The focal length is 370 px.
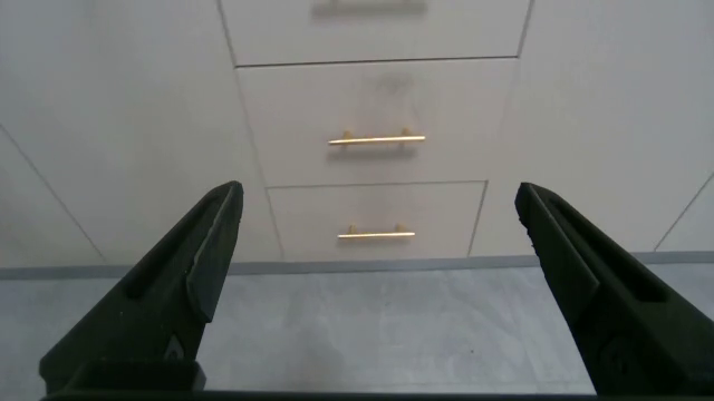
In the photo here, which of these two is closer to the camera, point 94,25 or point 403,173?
point 94,25

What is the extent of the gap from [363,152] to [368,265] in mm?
332

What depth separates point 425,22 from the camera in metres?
0.47

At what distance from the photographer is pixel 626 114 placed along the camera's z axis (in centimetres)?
56.7

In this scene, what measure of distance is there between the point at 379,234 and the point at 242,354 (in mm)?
372

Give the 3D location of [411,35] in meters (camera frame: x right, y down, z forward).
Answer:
(0.075, -0.221, 0.487)

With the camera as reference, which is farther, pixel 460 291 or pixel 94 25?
pixel 460 291

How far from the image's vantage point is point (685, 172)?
648 mm

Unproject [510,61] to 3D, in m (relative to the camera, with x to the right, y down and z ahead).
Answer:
(0.219, -0.195, 0.512)

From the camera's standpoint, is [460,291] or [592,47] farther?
[460,291]

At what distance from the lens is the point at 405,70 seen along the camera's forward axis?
0.52 m

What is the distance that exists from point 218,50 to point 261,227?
1.196 ft

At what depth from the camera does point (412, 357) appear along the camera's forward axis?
0.74m

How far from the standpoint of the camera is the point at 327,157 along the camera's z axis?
2.056 ft

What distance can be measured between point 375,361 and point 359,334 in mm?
61

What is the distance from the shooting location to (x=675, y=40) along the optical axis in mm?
488

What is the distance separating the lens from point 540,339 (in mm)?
737

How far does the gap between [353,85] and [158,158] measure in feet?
1.19

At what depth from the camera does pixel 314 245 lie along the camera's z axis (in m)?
0.80

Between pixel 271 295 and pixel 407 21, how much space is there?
2.068ft

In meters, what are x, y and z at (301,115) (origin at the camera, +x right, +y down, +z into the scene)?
(-0.083, -0.132, 0.569)
